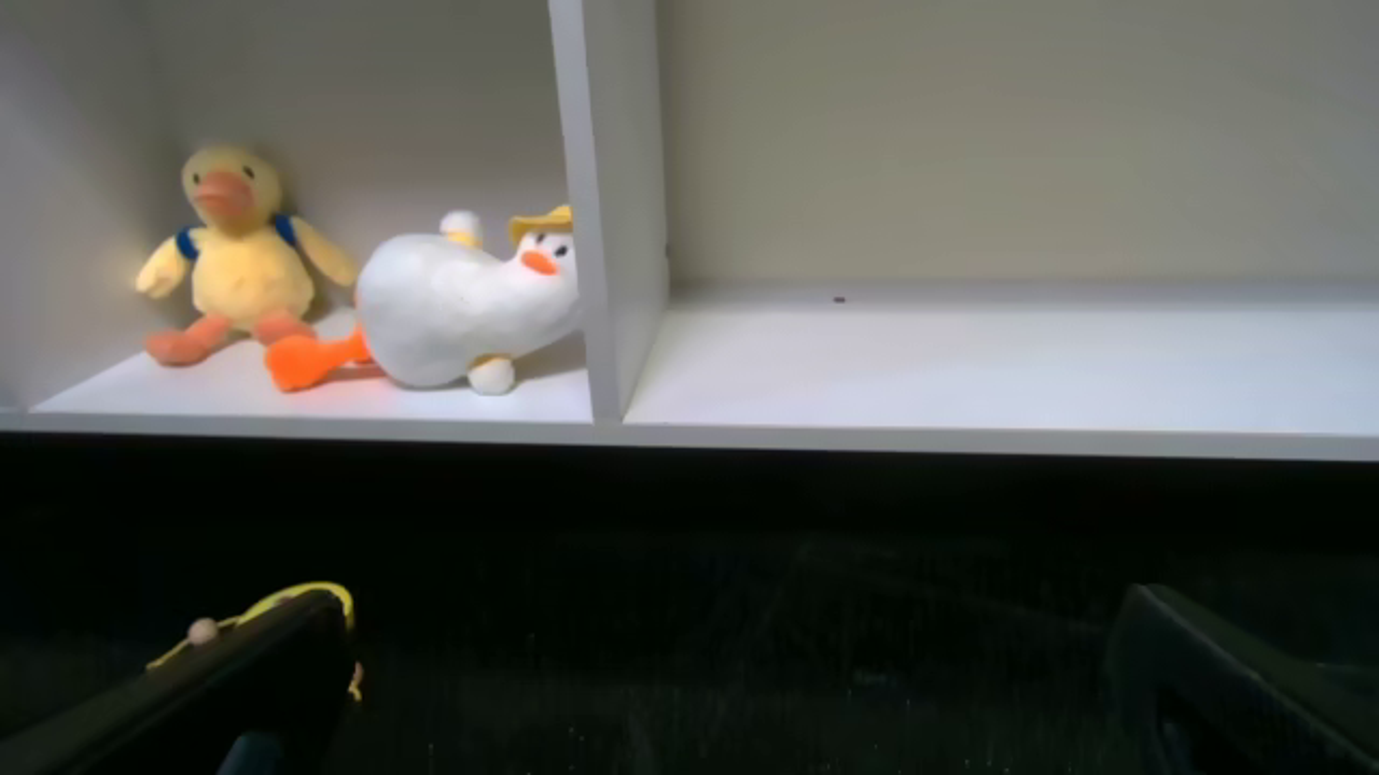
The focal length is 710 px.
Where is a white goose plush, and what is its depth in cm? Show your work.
Location: (462, 311)
Edge pixels: (418, 235), (424, 386)
Span in the image = √((424 − 418)² + (386 − 235)²) = 151 px
Physical span ≈ 7.4 cm
Depth = focal length × physical span / span in the image = 710 × 7.4 / 151 = 34.8 cm
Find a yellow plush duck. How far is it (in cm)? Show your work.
Location: (238, 250)
Edge pixels: (213, 147), (259, 339)
Span in the image = √((259 − 213)² + (339 − 147)²) = 197 px
Physical span ≈ 11.4 cm
Depth = focal length × physical span / span in the image = 710 × 11.4 / 197 = 41.1 cm
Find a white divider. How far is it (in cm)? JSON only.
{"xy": [630, 300], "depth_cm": 34.2}
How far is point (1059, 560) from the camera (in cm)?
35.5
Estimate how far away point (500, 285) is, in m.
0.333
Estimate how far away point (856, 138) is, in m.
0.445
